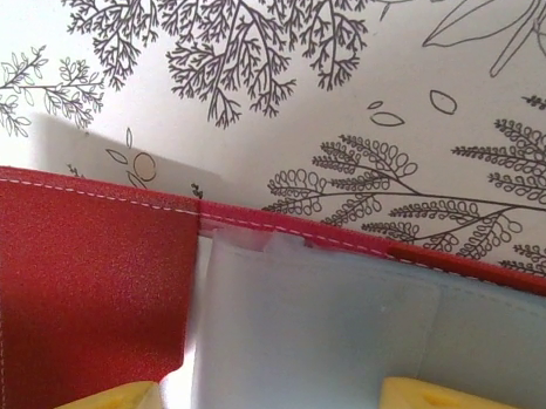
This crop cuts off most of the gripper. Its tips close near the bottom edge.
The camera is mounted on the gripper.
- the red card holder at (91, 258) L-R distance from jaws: left: 4.4 cm
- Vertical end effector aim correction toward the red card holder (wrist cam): up
